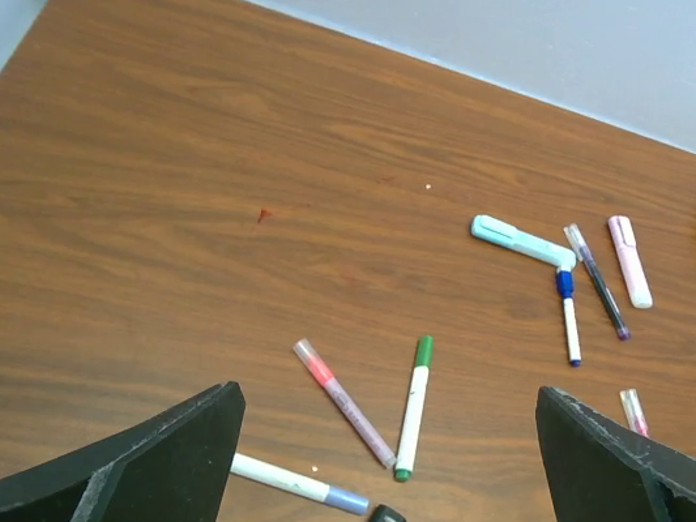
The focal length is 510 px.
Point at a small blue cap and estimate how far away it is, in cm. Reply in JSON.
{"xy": [342, 499], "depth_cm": 35.7}
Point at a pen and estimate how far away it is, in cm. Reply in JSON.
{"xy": [304, 349], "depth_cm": 40.0}
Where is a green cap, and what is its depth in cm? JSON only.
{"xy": [426, 342], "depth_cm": 43.9}
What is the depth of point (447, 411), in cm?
42.4
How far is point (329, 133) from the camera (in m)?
0.523
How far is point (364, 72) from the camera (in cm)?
58.4
